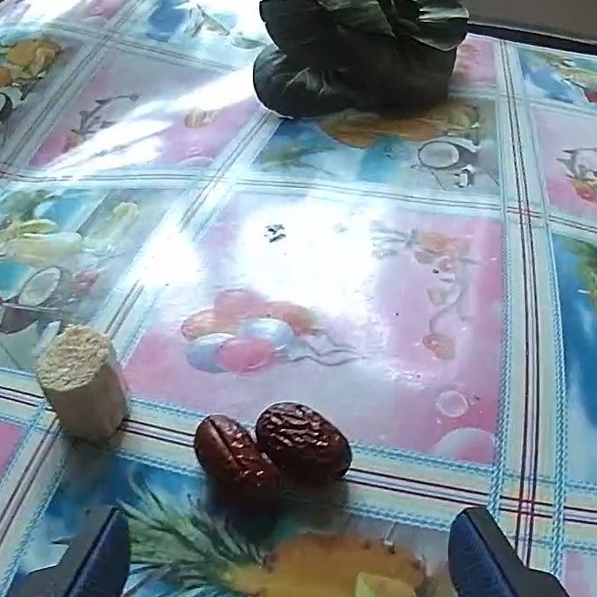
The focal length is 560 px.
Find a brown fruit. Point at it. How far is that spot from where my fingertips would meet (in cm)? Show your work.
Where the fingertips would meet: at (284, 528), depth: about 12.9 cm
Brown fruit: at (302, 443), depth: about 15.1 cm
Ahead = object depth - fingertip depth = 15.1 - 12.9 = 2.2 cm
Right of the fingertips: about 0.5 cm
Down from the fingertips: about -1.8 cm
Total distance = sqrt(ahead^2 + right^2 + down^2) = sqrt(2.2^2 + 0.5^2 + (-1.8)^2) = 2.9 cm
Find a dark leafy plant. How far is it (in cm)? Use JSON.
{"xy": [368, 31], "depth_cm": 28.7}
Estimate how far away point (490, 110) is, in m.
0.31
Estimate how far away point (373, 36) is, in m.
0.29
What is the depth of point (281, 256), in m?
0.23
